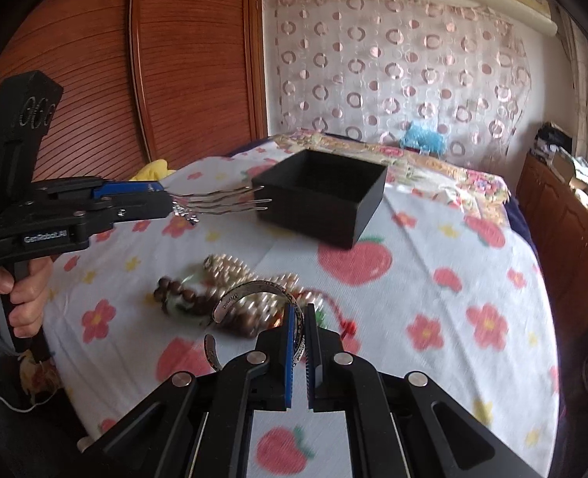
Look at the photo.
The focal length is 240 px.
If I'm looking through this camera, how far away is the spot at (403, 328) (centimeters)? Format: JSON
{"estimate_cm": 17.3}

What's the distance between the spot at (271, 441) and the spot at (284, 206) (centimeters)? Format: JSON
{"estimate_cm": 22.3}

The spot at (340, 166) — depth (centimeters)? Format: JSON
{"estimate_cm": 32.6}

For this image, determine the depth of the spot at (284, 206). Report lengths in centimeters. Format: JSON
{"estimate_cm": 26.3}

Is the separation between the spot at (284, 111) and the camera under 430 cm? Format: JSON
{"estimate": true}

